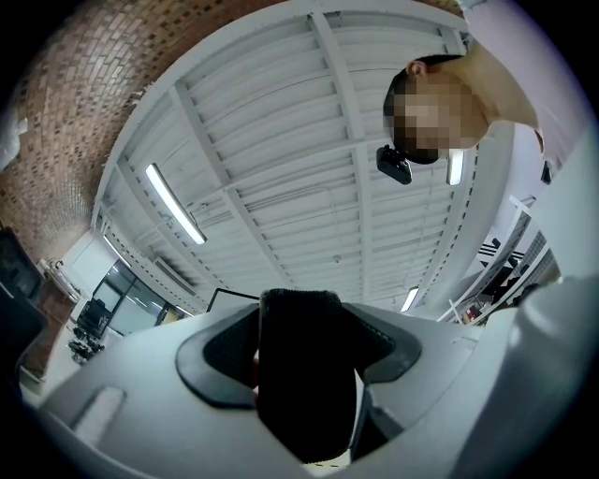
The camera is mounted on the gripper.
Prompt: The white ribbed ceiling at (281, 139) — depth? Roughly is fine. Write numbers in words.
Response: One hundred thirty-five centimetres

